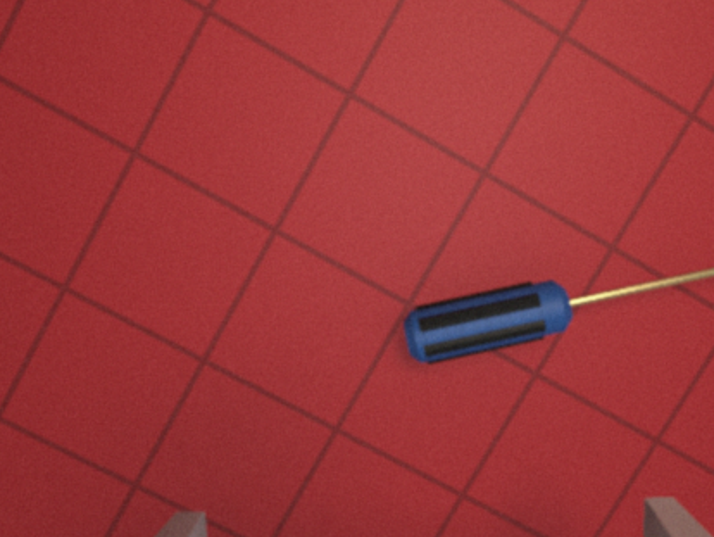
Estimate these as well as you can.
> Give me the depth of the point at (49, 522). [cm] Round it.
22cm
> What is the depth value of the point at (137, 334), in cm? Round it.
21cm
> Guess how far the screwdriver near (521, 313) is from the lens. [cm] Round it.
18cm
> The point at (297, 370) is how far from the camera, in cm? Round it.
21cm
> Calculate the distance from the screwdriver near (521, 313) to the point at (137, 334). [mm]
130mm
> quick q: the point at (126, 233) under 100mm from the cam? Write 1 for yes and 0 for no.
0
